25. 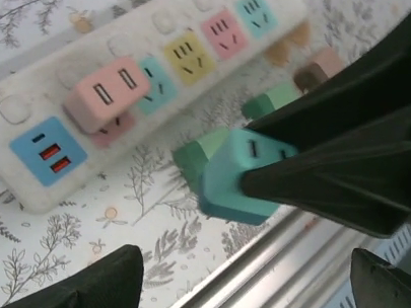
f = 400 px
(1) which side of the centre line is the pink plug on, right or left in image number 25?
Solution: Left
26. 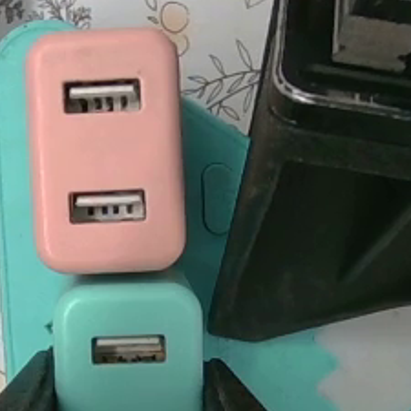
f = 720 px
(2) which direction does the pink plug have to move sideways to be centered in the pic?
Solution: Right
